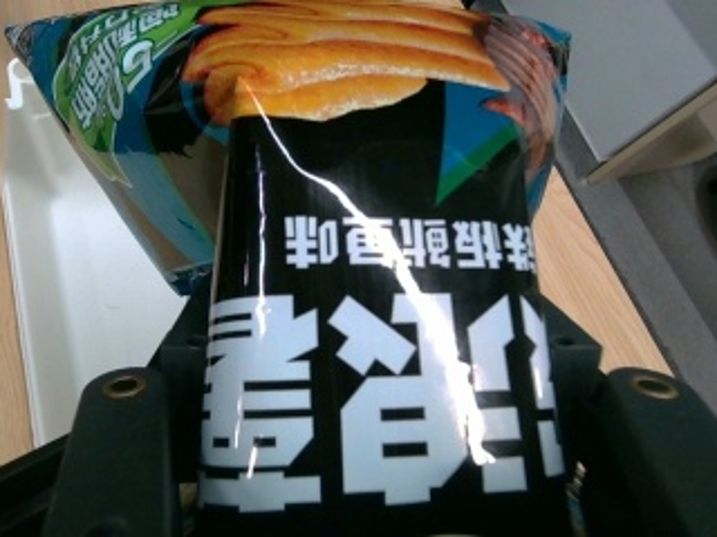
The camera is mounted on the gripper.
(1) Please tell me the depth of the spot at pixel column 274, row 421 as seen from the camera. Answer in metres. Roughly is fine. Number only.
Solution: 0.06
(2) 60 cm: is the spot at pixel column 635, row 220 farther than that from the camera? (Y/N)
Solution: Y
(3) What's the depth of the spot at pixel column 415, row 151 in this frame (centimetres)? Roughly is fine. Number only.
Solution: 7
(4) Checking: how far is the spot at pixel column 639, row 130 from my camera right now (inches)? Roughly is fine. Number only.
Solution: 52
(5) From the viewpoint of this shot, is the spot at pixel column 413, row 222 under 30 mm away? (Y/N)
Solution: N
